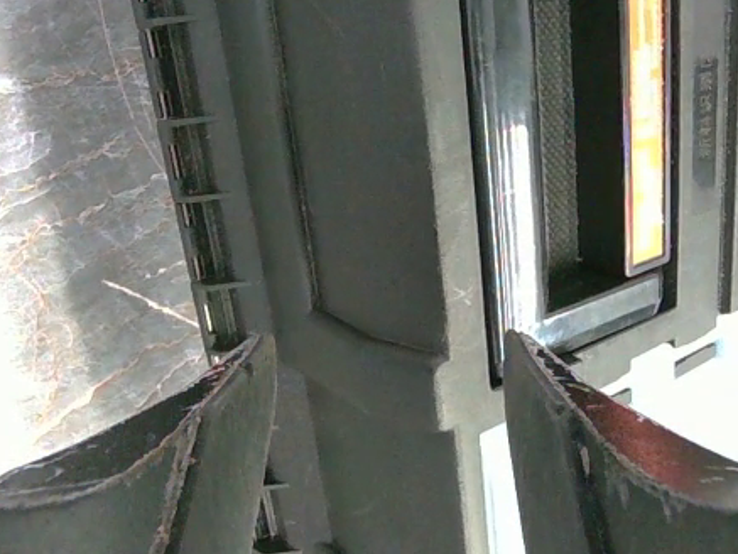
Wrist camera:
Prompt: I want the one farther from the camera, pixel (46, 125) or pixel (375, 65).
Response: Pixel (46, 125) is further away.

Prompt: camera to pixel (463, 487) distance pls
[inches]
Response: 6.8 inches.

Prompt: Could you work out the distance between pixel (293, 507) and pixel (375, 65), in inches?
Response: Best guess: 6.4 inches.

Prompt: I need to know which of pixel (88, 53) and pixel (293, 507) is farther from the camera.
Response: Pixel (88, 53), I'd say.

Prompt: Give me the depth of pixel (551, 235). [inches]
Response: Estimated at 7.3 inches.

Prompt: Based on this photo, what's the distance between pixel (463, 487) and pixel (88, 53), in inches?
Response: My estimate is 9.6 inches.

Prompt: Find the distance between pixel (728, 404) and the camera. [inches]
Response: 9.0 inches or so.

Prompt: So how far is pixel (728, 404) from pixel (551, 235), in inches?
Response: Looks like 4.1 inches.

